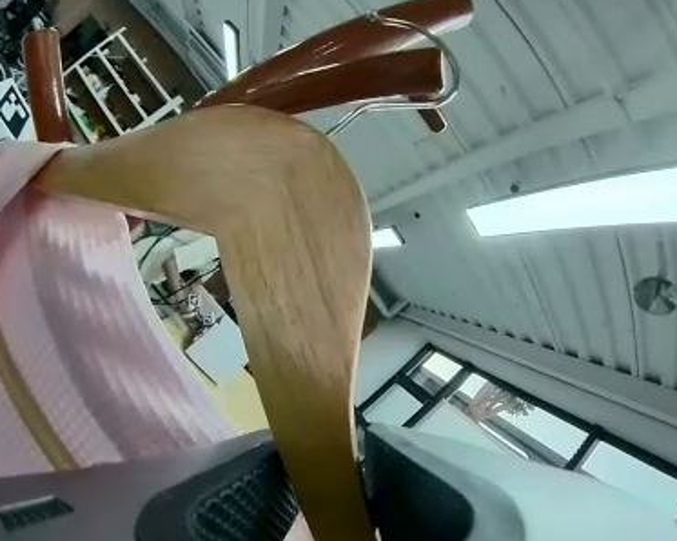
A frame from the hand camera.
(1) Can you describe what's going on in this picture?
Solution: A gripper at the bottom of the view holds a curved wooden piece that looks like part of a clothes hanger, with pink fabric hanging on it. Behind it are reddish-brown wooden pegs, and the room has a white ribbed ceiling, bright skylights and dark-framed windows. The view is tilted, with shelves and clutter visible on the left.
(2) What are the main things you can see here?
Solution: Wooden hanger, pink fabric, gripper fingers, brown wooden pegs, metal hook, shelves, windows, skylights
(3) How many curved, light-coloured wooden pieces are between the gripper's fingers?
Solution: One
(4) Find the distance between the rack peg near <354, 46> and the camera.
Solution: ~0.14 m.
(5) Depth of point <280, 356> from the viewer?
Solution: ~0.08 m.
